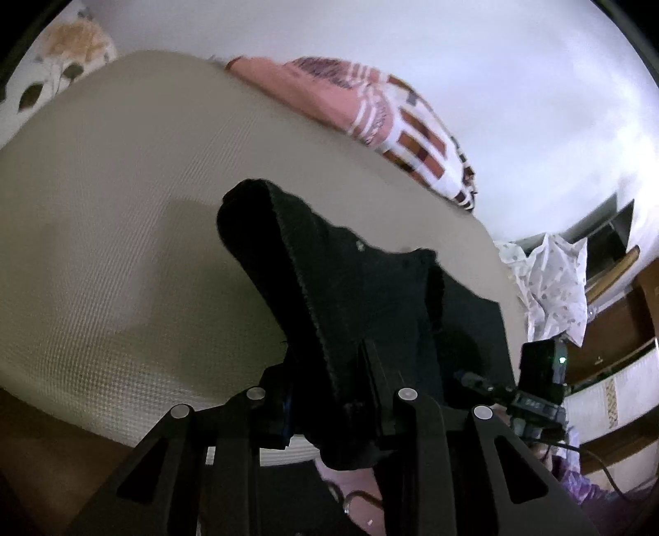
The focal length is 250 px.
Q1. Any beige mattress in view? Answer yes or no.
A1. Yes

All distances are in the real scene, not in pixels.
Q2. need distance the point at [435, 269] to the point at [151, 146]
No need to be exact.
A2. 15 inches

Q3. What distance separates the point at [494, 183] from the camera? No need to be exact.
A3. 30 inches

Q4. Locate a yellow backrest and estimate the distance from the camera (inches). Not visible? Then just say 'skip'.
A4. skip

